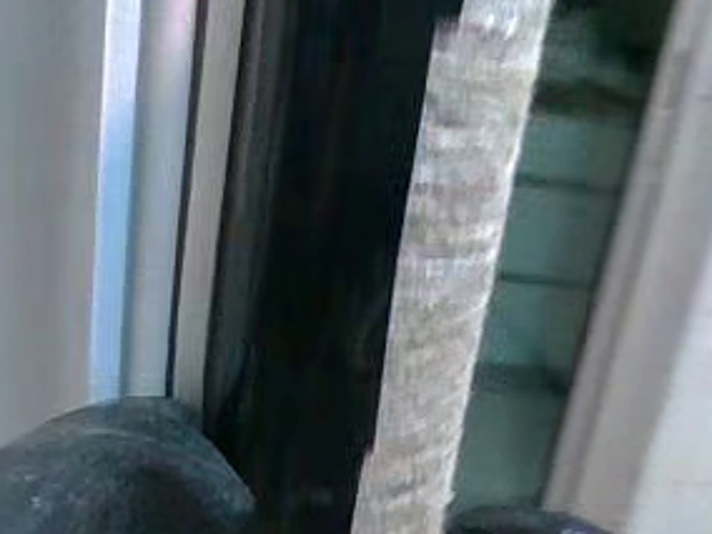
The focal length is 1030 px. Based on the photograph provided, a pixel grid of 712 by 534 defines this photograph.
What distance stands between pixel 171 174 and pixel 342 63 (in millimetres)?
21

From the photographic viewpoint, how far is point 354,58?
0.080 m

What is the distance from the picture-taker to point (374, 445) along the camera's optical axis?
9.3 centimetres

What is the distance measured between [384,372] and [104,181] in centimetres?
3.0

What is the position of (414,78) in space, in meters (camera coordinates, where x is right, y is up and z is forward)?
(0.005, 0.015, 0.081)

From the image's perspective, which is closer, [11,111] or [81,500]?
[81,500]

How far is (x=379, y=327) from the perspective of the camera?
8.8cm

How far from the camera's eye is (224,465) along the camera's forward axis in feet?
0.293

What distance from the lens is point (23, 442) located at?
0.080 metres

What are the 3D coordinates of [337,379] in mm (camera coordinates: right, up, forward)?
(-2, -10, 90)

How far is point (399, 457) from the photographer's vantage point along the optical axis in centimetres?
9.5

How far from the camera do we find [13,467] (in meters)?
0.076

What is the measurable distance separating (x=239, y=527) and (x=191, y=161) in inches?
1.29

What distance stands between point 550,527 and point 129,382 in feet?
0.486

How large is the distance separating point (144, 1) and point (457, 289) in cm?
3.7

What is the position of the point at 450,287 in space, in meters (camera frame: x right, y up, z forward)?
(0.009, -0.002, 0.094)

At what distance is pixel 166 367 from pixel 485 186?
3.4 cm

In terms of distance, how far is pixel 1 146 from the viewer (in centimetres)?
10.4

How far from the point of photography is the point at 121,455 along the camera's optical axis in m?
0.078
